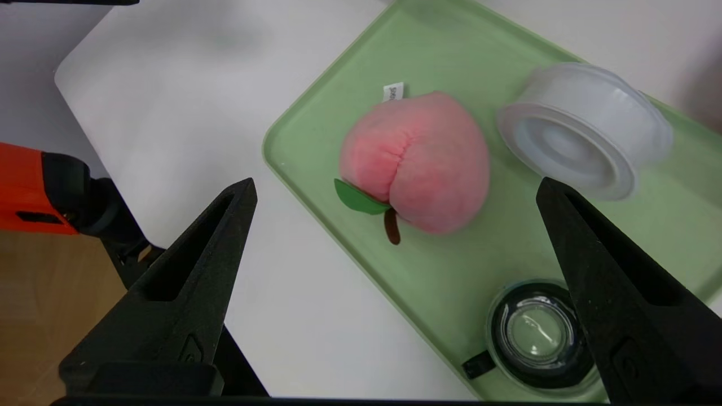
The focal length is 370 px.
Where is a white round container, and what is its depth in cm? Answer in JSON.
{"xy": [581, 130], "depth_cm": 22.2}
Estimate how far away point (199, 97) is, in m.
0.470
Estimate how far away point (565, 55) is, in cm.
32.9
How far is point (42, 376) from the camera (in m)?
1.444
